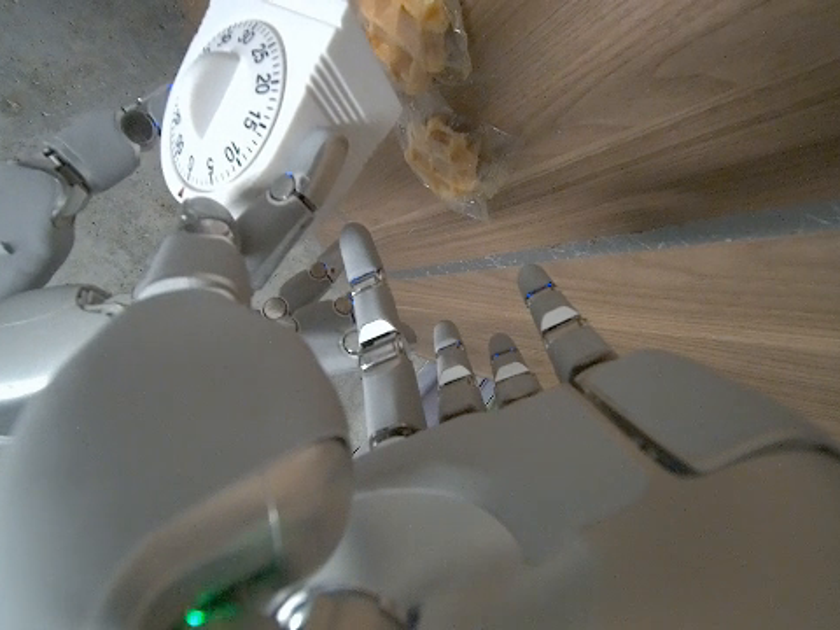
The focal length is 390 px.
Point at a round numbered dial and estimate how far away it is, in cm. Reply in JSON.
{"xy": [228, 93], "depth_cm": 15.2}
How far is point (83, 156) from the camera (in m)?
0.162
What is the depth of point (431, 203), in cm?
48.0
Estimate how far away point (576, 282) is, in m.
0.396
